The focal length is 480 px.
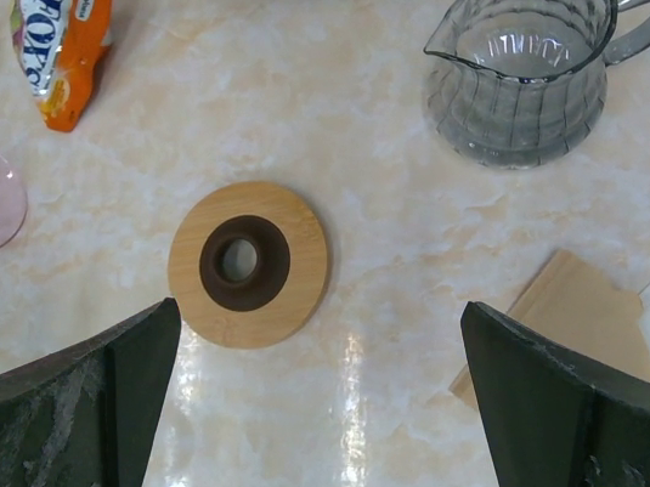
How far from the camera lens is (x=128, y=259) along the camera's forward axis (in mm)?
375

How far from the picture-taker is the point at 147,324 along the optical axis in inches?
4.82

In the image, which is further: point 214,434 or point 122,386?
point 214,434

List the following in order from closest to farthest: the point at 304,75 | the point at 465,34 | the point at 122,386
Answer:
the point at 122,386 < the point at 465,34 < the point at 304,75

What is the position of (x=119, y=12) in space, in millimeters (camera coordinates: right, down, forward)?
(-183, -205, 424)

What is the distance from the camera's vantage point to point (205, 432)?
0.33 metres

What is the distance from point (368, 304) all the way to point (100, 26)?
0.30 metres

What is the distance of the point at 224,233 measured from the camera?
0.34m

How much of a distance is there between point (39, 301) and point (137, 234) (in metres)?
0.10

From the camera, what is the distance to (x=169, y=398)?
0.34 meters

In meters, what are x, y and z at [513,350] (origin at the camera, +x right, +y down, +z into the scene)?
(0.044, 0.025, 0.109)

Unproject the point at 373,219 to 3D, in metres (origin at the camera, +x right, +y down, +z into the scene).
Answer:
(0.034, -0.017, 0.333)

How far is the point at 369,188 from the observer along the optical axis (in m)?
0.34

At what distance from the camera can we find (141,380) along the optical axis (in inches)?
4.66

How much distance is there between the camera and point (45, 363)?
9.4 cm

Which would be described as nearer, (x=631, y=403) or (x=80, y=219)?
(x=631, y=403)

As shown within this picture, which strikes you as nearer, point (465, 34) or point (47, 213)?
point (465, 34)

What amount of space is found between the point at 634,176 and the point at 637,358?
114mm

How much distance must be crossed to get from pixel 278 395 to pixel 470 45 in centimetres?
26.4

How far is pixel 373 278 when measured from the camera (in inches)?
12.81

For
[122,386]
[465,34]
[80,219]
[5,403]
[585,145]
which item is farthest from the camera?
[80,219]

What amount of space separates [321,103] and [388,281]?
0.470ft

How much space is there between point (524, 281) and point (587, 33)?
148mm
